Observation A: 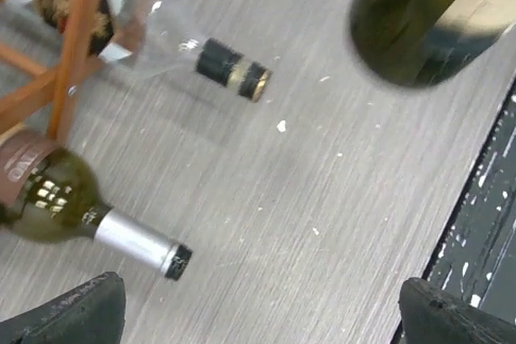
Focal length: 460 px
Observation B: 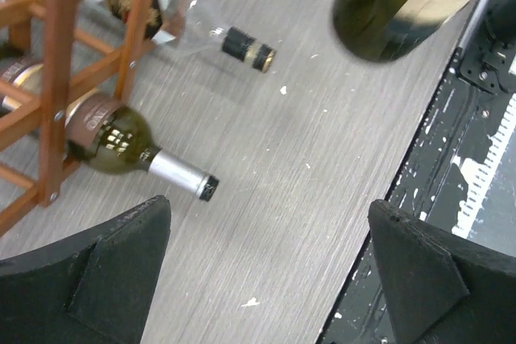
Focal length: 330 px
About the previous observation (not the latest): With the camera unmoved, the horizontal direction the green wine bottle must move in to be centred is left.
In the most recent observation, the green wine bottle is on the right.
